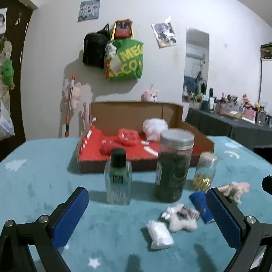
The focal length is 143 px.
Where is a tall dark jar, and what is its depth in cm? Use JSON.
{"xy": [174, 165], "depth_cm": 22.3}
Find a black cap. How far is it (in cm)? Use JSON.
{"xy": [118, 157], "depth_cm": 20.6}
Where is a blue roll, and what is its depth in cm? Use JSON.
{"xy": [201, 206], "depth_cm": 23.2}
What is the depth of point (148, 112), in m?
0.55
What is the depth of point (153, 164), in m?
0.34
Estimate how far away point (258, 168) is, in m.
0.38
